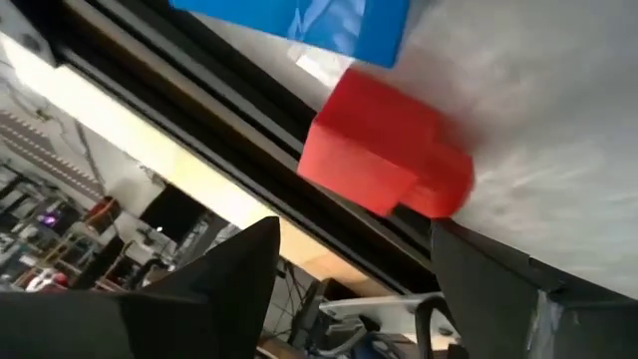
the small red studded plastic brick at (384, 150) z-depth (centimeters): 9.9
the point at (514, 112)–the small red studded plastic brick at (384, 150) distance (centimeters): 4.3
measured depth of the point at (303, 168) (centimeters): 11.5
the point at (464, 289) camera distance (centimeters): 8.8
